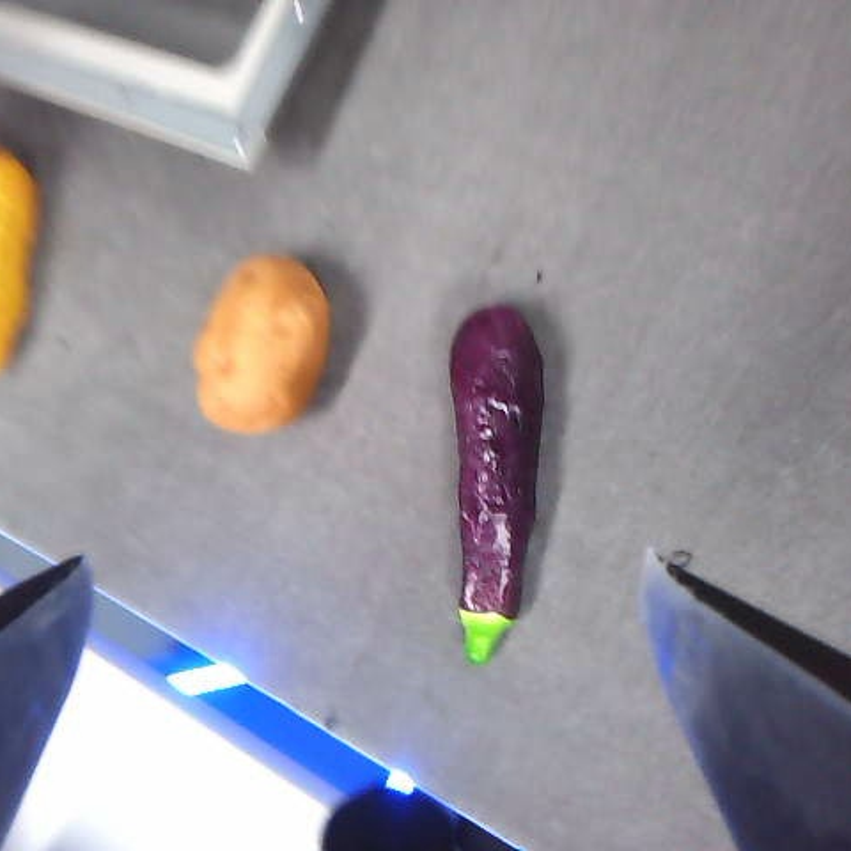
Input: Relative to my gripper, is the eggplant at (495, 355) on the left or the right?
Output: right
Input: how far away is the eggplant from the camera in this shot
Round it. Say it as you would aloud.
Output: fourteen inches
